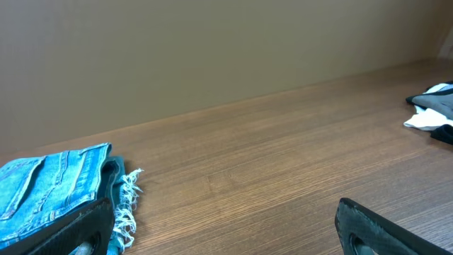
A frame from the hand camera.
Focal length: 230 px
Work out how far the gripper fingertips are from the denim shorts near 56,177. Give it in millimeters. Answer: Around 361 mm to the denim shorts near 56,177.
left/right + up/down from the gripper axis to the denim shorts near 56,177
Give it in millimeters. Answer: Move 258 mm to the left and 147 mm down.
